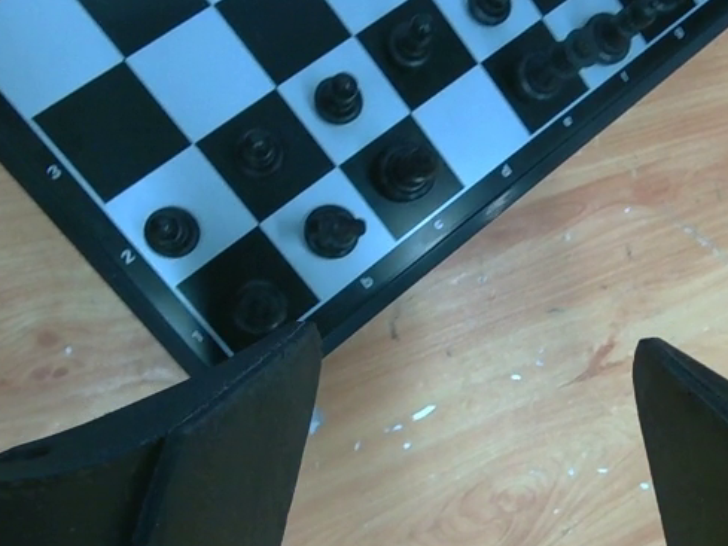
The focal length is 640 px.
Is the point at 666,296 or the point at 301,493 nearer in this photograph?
the point at 301,493

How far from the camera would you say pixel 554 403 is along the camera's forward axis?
0.806 feet

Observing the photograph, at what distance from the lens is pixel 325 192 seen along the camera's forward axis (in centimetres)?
21.7

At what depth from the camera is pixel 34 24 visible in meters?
0.206

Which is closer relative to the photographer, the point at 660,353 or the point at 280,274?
the point at 660,353

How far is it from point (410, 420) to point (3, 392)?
0.129m

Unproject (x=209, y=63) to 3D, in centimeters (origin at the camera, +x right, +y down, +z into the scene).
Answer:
(-4.8, -6.6, 21.2)

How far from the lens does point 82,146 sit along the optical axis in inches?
8.17

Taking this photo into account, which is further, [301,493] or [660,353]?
[301,493]

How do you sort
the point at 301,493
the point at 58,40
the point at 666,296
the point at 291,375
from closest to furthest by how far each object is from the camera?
1. the point at 291,375
2. the point at 58,40
3. the point at 301,493
4. the point at 666,296

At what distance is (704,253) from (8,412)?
26.2 centimetres

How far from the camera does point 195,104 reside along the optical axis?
21.2cm

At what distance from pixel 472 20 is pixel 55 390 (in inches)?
7.27

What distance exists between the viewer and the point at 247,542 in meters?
0.112

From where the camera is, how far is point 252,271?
213mm

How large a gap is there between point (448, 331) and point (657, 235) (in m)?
0.098

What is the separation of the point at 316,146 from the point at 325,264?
3.9 cm

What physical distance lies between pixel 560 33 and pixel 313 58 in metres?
0.091

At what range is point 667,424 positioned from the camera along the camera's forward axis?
11.4 cm

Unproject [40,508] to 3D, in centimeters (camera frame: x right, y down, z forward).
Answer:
(-2.8, 2.1, 6.2)

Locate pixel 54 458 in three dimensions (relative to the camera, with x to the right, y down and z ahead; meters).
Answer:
(-0.034, 0.021, 0.078)

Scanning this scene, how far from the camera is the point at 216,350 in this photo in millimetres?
212

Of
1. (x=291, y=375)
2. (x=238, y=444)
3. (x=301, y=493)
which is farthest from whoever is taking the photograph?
(x=301, y=493)
